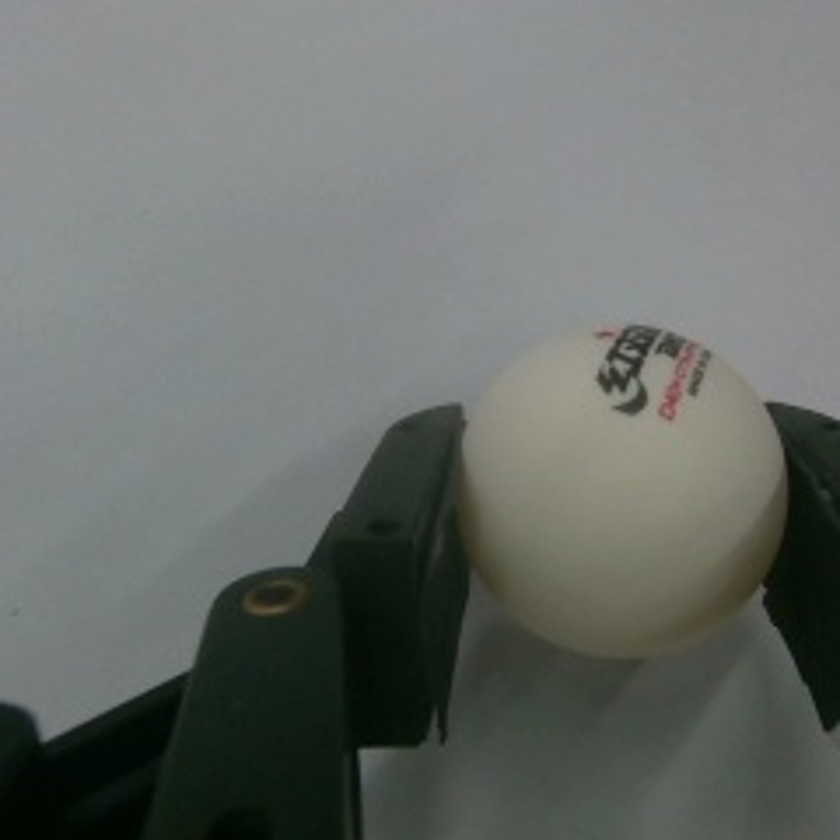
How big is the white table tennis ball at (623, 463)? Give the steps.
Actual size ≈ 3.3 cm
Opposite edges: (623, 327), (623, 656)
Size in pixels = 656 - 327 = 329 px
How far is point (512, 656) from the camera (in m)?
0.108
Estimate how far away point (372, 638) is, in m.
0.069
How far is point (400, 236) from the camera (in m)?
0.145
